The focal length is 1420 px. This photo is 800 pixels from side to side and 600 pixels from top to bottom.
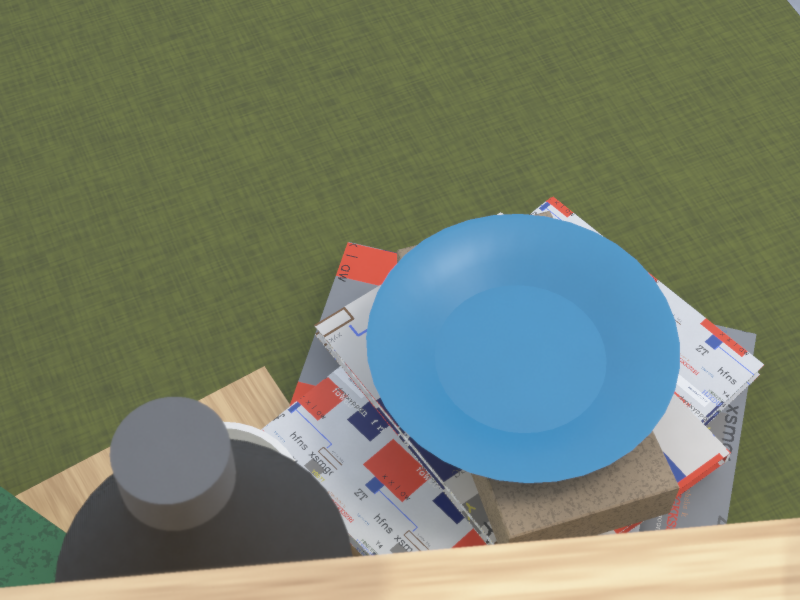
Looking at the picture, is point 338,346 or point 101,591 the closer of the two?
point 101,591

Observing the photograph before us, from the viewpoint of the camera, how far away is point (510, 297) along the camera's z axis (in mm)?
668

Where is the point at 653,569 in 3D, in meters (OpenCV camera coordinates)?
(0.053, 0.056, 0.295)

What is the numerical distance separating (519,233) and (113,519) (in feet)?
1.10

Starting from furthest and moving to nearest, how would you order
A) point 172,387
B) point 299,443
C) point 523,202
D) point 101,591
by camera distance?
point 523,202 → point 172,387 → point 299,443 → point 101,591

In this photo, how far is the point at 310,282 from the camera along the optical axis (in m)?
0.76

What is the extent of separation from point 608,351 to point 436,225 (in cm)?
16.1

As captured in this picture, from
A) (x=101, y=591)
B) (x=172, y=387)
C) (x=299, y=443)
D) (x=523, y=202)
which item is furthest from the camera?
(x=523, y=202)

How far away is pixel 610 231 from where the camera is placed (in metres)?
0.78

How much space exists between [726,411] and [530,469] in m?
0.14

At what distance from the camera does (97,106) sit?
0.82 m

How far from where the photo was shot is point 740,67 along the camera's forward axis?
0.84 meters

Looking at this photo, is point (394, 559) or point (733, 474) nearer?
point (394, 559)

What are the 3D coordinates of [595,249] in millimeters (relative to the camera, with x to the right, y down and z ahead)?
(92, -24, 668)

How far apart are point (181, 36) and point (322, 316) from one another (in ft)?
0.76

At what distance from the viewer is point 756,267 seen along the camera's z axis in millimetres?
764

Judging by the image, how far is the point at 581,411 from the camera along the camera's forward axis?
0.64 metres

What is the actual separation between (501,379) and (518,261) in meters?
0.06

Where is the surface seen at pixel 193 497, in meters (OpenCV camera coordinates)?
(-0.051, 0.048, 0.348)

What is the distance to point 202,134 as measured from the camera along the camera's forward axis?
812 millimetres

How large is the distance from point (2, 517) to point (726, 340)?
0.36 metres

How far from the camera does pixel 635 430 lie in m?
0.62
